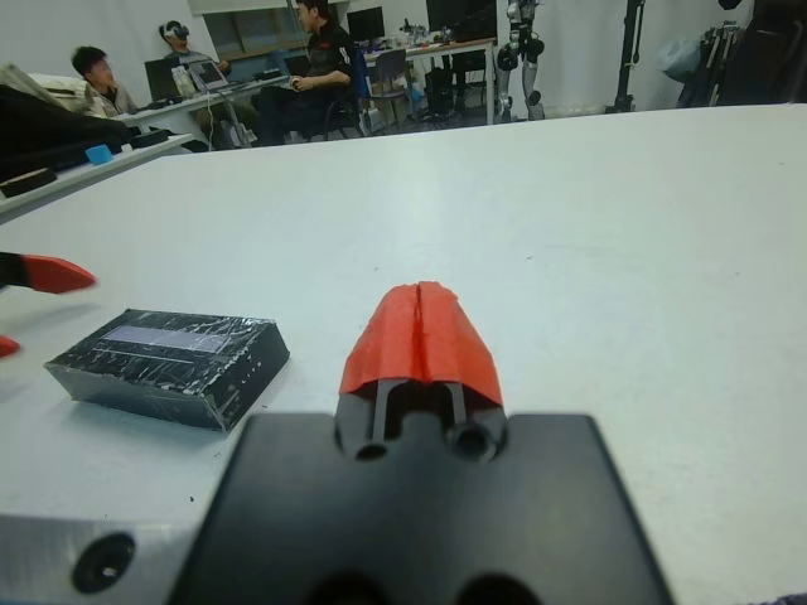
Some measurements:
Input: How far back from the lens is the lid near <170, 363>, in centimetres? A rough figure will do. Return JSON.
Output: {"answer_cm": 18}
